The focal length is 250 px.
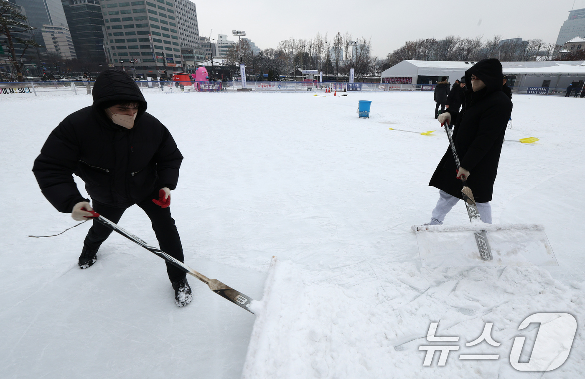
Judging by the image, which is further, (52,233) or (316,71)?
(316,71)

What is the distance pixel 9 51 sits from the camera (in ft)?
94.2

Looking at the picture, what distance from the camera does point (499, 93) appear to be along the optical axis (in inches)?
82.4

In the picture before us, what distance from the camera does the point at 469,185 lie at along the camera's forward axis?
91.6 inches

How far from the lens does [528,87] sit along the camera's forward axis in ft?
102

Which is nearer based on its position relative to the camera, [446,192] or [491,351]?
[491,351]

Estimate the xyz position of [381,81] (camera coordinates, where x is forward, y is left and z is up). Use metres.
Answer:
(49.22, -17.31, 20.88)

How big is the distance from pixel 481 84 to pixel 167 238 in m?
2.82

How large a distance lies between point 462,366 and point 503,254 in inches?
36.4

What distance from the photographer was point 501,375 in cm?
152

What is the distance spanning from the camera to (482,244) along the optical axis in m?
2.02

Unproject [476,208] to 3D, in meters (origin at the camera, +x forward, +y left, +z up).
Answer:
(2.28, -1.66, -0.17)

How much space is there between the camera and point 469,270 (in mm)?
2285

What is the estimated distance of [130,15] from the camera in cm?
7856

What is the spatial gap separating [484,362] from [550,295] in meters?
0.96

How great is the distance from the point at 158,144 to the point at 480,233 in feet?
8.49

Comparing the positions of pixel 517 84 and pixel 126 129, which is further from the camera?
pixel 517 84

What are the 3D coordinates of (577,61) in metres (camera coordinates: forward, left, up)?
(33.50, -37.61, 16.86)

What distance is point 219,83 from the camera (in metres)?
26.8

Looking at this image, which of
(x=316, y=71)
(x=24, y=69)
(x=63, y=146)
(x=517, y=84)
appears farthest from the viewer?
(x=24, y=69)

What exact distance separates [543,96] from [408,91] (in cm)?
1256

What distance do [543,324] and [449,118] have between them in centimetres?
201

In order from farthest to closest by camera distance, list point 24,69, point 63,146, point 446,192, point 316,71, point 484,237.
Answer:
point 24,69, point 316,71, point 446,192, point 484,237, point 63,146
